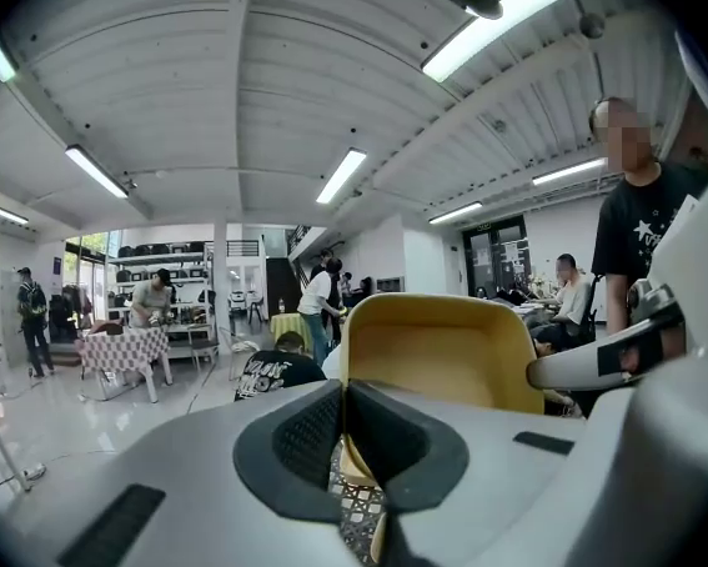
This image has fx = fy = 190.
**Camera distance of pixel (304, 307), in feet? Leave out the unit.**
7.5

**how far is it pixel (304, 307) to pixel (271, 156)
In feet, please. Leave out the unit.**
6.7

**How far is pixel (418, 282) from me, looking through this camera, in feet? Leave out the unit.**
13.7

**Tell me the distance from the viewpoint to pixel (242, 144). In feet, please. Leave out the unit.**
5.7

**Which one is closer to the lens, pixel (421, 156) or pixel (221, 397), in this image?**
pixel (221, 397)

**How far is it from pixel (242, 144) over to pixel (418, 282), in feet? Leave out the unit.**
13.2

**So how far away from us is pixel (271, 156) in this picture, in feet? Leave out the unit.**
6.8

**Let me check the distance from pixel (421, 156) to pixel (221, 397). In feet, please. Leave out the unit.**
12.8

